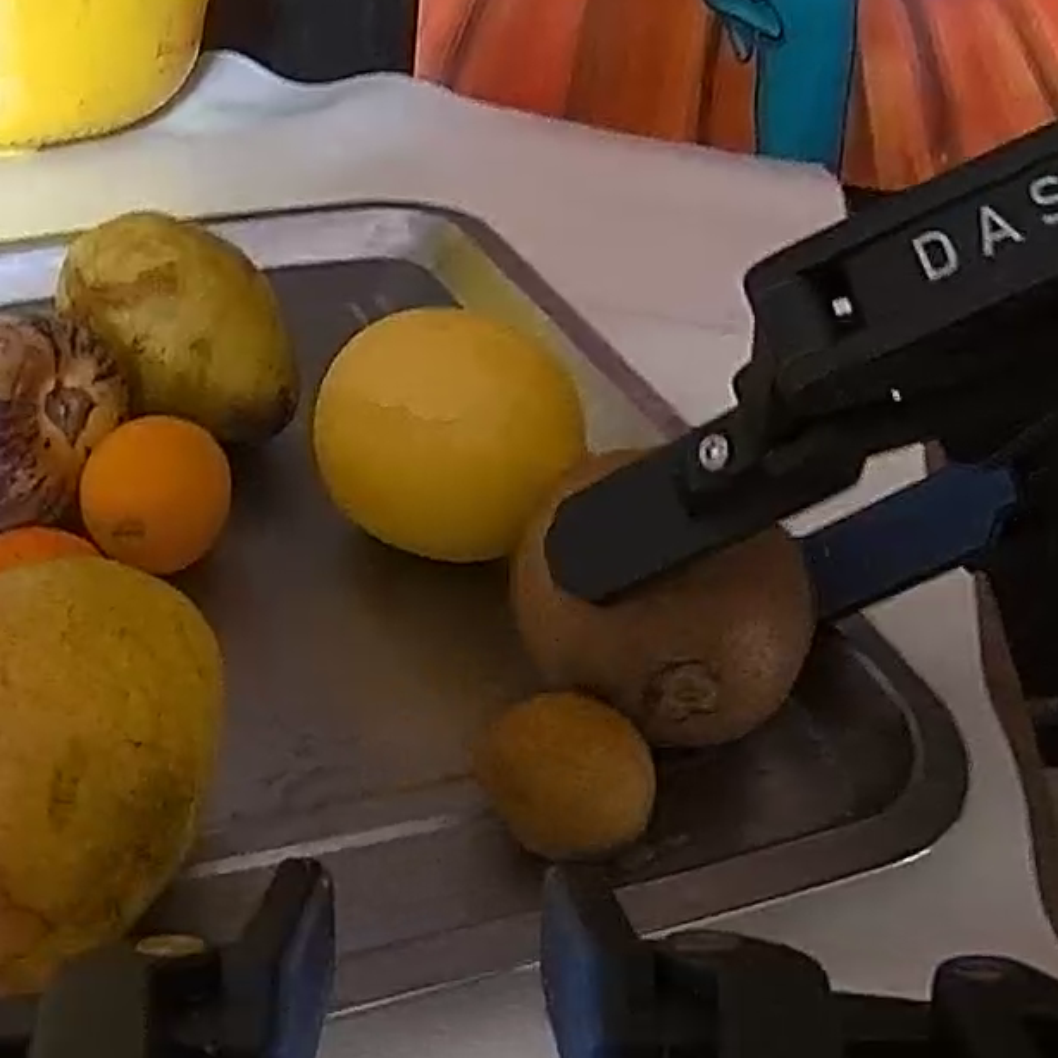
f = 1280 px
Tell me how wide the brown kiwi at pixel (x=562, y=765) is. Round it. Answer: A grasp on the brown kiwi at pixel (x=562, y=765) requires a jaw opening of about 1 in.
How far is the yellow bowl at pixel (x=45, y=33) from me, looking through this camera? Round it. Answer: The distance from the camera to the yellow bowl at pixel (x=45, y=33) comes out to 17 in.
